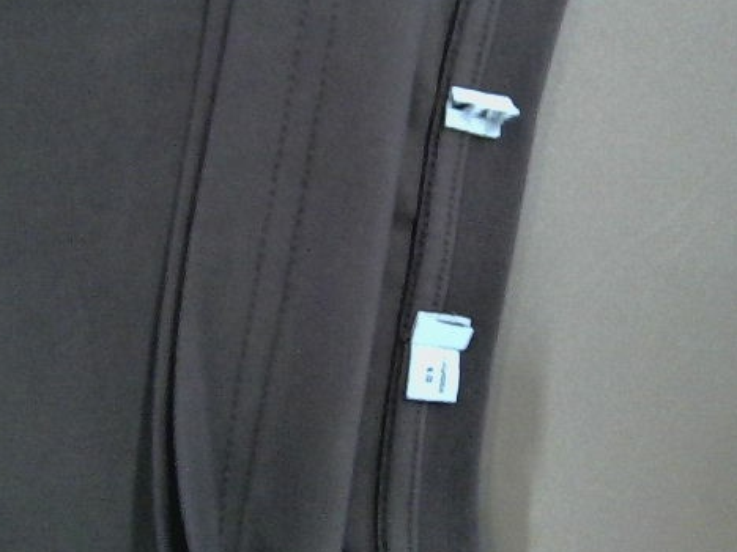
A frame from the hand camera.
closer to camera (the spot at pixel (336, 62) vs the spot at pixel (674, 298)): The spot at pixel (336, 62).
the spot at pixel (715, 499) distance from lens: 18.2 centimeters.
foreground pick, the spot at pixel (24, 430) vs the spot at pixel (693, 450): The spot at pixel (24, 430).
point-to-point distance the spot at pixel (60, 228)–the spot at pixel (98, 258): 0.9 centimeters.
